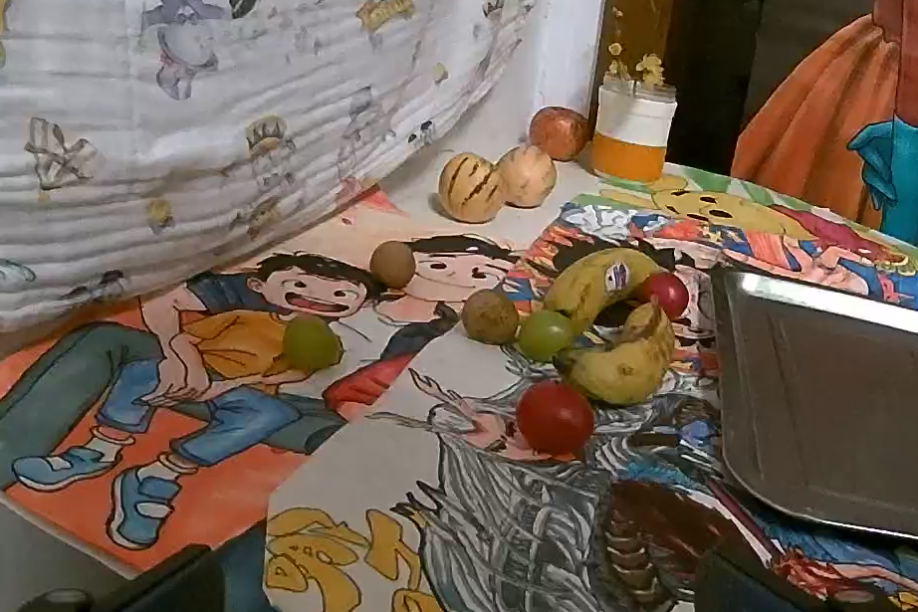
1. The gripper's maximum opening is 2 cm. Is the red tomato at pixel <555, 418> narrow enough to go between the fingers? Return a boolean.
false
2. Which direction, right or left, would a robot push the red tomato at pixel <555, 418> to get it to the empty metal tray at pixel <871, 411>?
right
